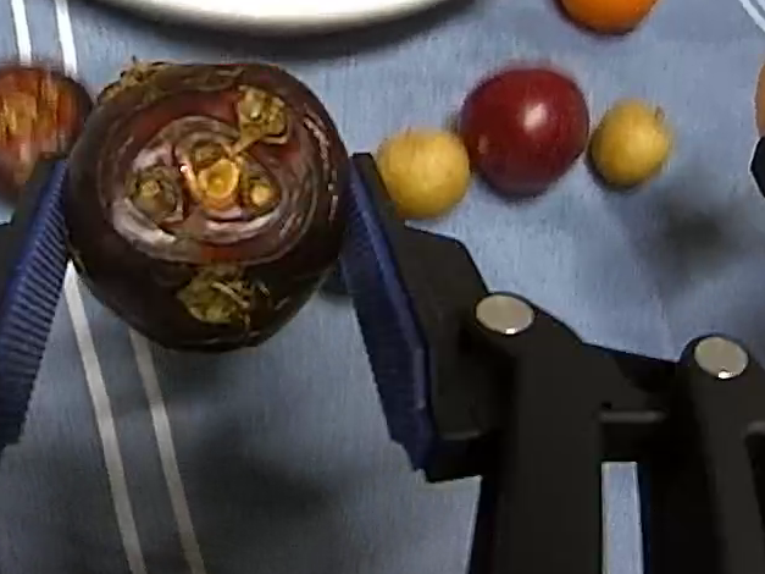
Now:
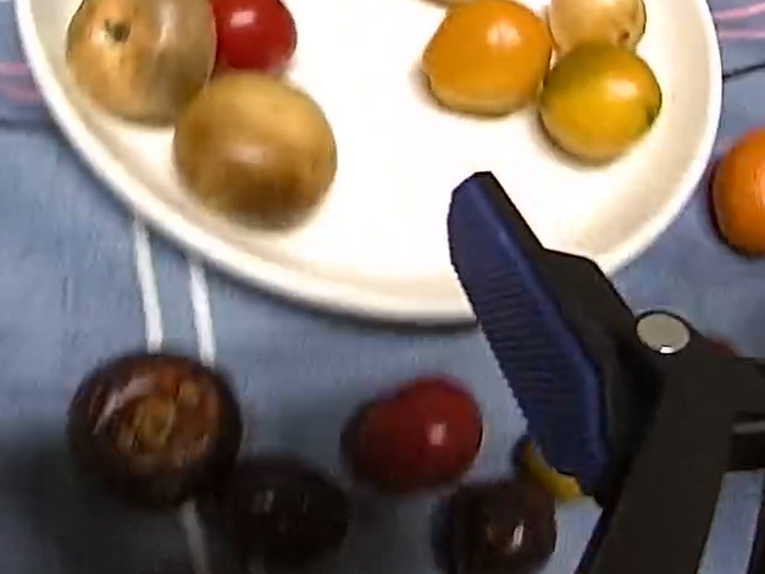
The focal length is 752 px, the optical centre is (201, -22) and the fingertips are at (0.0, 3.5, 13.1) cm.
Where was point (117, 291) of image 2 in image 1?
out of view
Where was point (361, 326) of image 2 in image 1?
[202, 34]
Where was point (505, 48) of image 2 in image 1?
out of view
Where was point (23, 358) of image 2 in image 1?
out of view
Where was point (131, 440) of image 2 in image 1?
out of view
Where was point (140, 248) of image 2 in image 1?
out of view
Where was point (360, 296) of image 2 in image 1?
[199, 5]
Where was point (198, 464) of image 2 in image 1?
[58, 150]
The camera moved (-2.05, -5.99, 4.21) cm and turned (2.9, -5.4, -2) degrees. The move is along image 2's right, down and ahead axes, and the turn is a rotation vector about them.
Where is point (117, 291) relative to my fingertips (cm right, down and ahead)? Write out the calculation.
Same point in image 1: out of view, so can't triangulate
Estimated depth ≈ 19.0 cm
Right of the camera ≈ -2.3 cm
Down from the camera ≈ 8.5 cm
Offset = (right, down, depth) - fingertips = (-2.3, 8.5, 19.0) - (0.0, 3.5, 13.1) = (-2.3, 5.0, 5.9) cm
Between the fingers? no
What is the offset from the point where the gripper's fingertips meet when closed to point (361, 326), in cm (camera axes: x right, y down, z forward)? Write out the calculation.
Same point in image 1: (202, 34)
Lens distortion: too large to triangulate
Estimated depth ≈ 18.7 cm
Right of the camera ≈ 4.4 cm
Down from the camera ≈ 9.6 cm
Offset = (right, down, depth) - fingertips = (4.4, 9.6, 18.7) - (0.0, 3.5, 13.1) = (4.4, 6.1, 5.6) cm
Between the fingers? no
